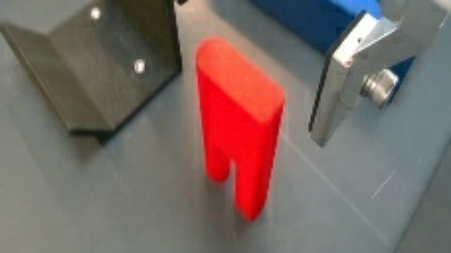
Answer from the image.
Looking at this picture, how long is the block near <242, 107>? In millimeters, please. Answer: 103 millimeters.
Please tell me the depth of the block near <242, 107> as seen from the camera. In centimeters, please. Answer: 15.5 centimeters.
